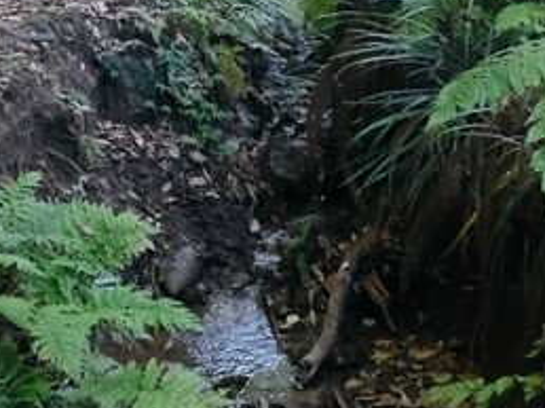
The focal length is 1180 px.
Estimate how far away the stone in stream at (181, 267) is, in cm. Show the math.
Edges: (199, 249), (163, 290)
Actual span ≈ 28.0 cm
Span in pixels = √((199 − 163)² + (290 − 249)²) = 55 px
Depth = focal length × actual span ÷ span in pixels = 1180 × 28.0 ÷ 55 = 600.7 cm
